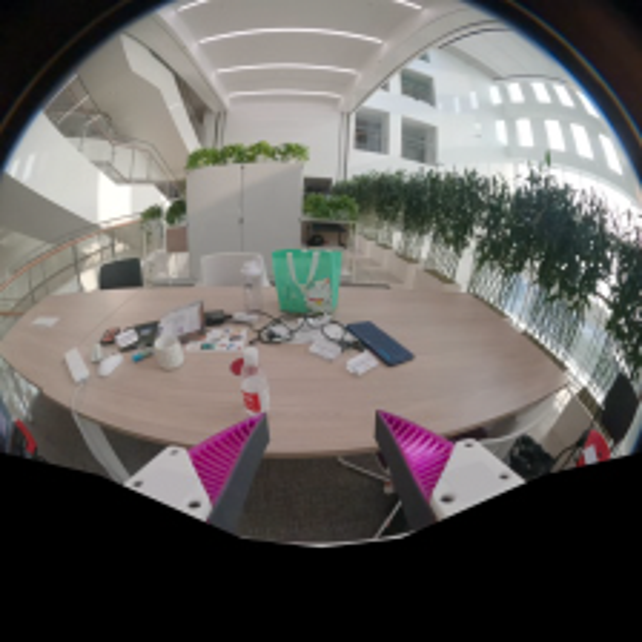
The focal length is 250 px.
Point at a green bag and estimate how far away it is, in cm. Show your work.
Position in the image: (308, 279)
Edges: (276, 282), (339, 282)
Size in pixels = 339 - 276 = 63 px
True size ≈ 24.9 cm
Depth = focal length · true size / size in pixels = 250 · 24.9 / 63 = 98.8 cm
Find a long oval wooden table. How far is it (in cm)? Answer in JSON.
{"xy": [431, 368], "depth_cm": 74.2}
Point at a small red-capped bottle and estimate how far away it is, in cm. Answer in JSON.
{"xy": [253, 376], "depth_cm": 49.2}
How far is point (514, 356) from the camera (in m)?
0.81
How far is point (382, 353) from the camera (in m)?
0.78
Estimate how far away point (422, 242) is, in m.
3.52
